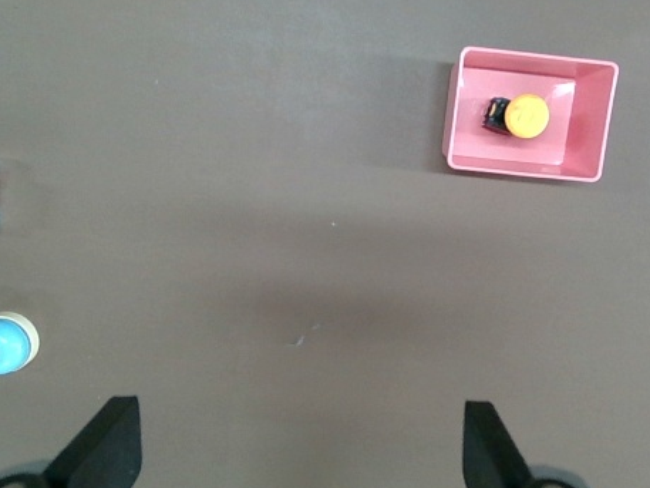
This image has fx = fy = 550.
right of the claw: the yellow button? yes
What is the distance between the camera and the yellow button, in meters? No need to be exact. Number only. 0.48
For pointing straight at the yellow button, is the needed shift up or down in the camera frame? up
